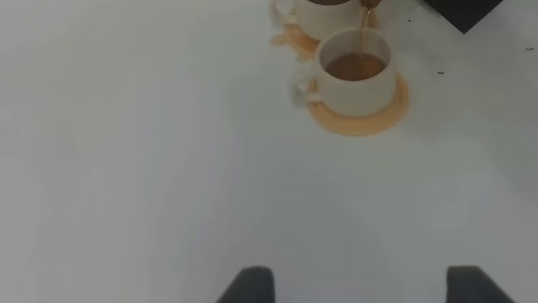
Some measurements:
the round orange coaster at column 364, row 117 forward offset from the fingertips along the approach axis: 23.6 centimeters
